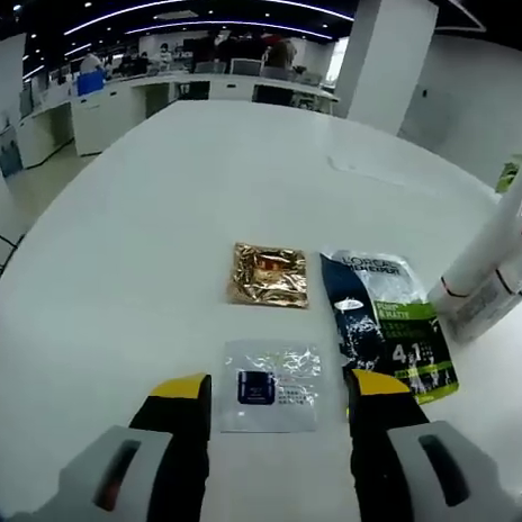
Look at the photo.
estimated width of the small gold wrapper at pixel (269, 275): 0.061m.
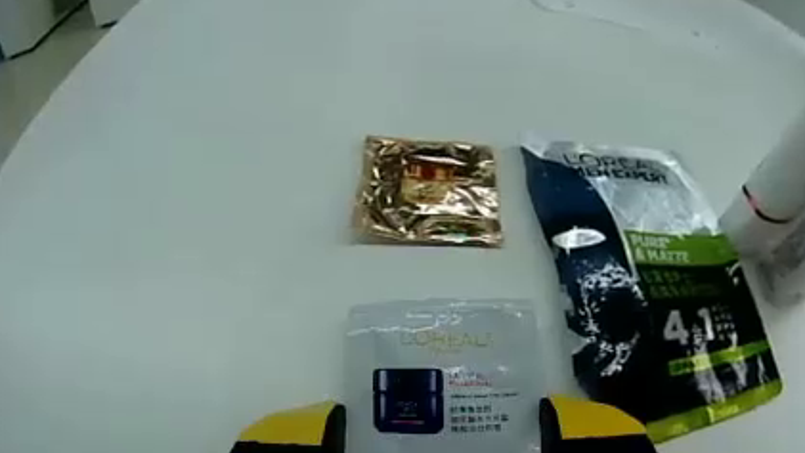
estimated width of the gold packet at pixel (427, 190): 0.063m.
